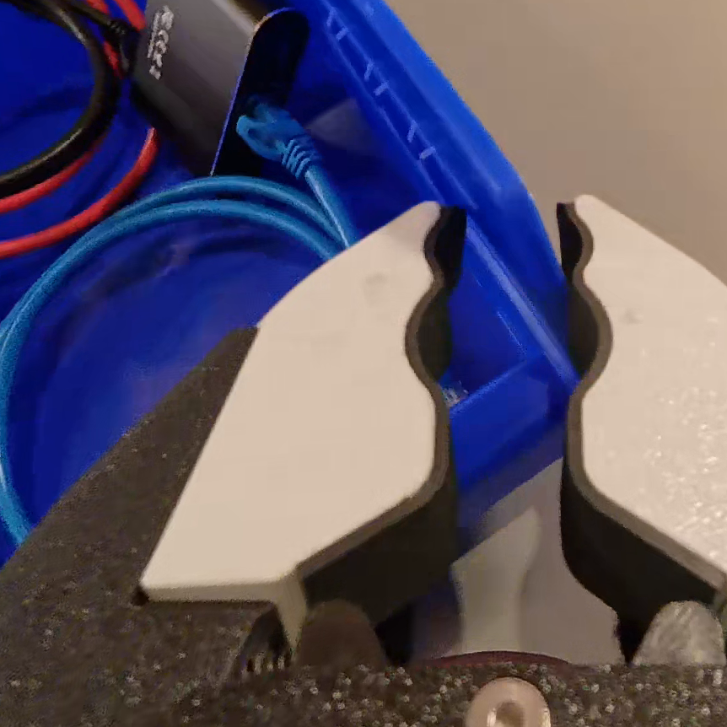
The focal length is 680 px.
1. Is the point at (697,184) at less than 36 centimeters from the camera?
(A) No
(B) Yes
B
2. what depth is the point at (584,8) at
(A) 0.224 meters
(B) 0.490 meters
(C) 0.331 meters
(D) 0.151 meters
A
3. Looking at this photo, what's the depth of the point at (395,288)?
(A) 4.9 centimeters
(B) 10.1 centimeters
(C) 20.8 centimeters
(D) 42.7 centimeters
B
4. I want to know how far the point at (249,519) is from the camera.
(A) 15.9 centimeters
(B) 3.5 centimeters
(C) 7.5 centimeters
C
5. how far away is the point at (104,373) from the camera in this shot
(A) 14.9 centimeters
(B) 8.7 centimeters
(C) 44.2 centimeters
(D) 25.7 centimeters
D
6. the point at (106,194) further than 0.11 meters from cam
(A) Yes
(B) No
A
